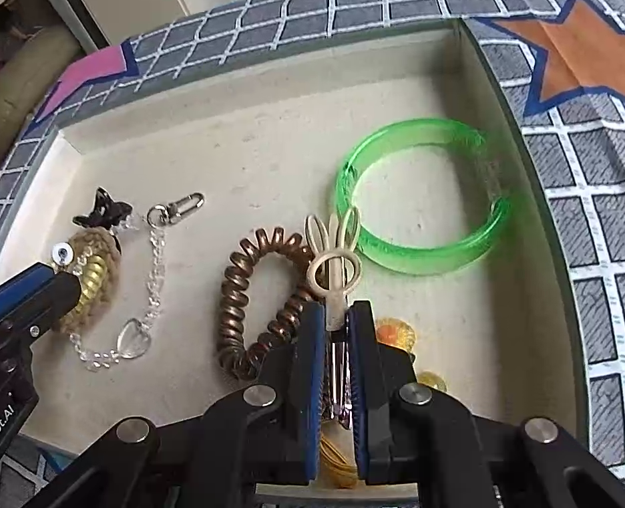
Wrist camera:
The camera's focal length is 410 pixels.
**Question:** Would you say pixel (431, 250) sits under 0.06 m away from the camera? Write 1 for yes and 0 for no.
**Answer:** 0

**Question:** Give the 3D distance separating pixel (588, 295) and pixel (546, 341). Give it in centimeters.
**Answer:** Close to 3.6 cm.

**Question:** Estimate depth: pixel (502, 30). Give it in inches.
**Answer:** About 8.5 in from the camera.

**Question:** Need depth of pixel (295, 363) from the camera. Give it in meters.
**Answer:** 0.092 m.

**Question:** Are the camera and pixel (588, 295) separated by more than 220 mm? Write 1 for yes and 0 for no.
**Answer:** 0

